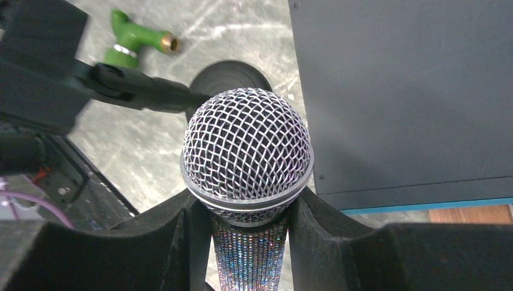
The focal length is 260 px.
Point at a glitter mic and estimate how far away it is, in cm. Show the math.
Position in the image: (246, 163)
Endpoints: (189, 189), (302, 189)
Apparent size = 302 - 189 = 113 px
Actual size ~ 4.1 cm
Depth = focal length * actual size / apparent size = 260 * 4.1 / 113 = 9.4 cm
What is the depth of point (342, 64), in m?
0.225
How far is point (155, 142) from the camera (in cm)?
35.4
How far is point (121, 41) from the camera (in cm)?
32.8
